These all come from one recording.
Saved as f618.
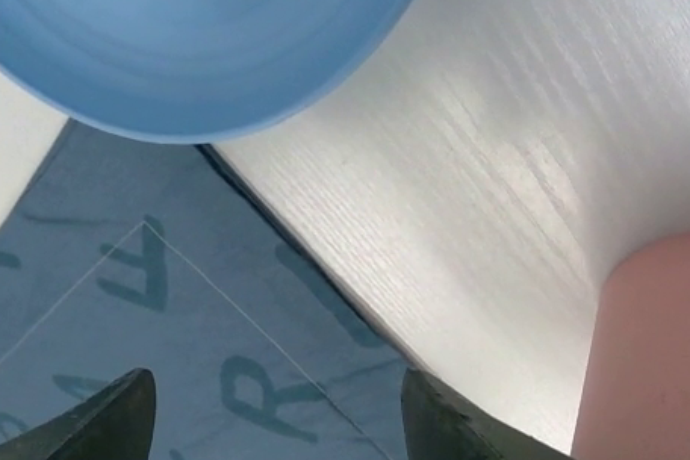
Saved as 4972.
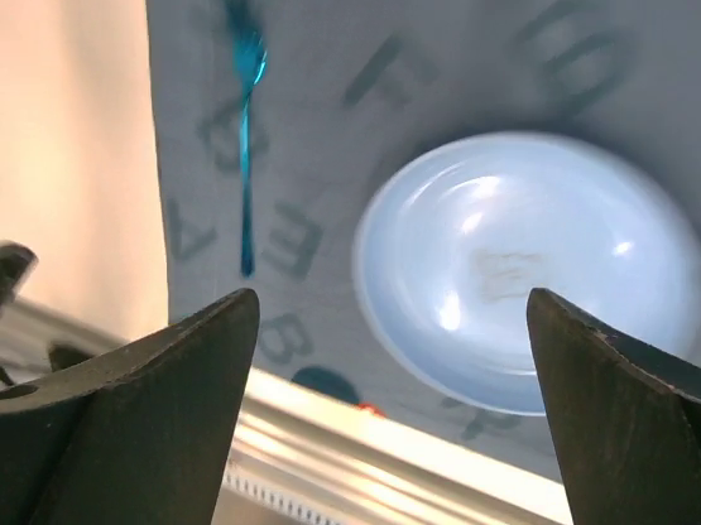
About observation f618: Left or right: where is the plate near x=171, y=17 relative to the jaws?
left
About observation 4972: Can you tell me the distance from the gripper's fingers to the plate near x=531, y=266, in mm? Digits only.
182
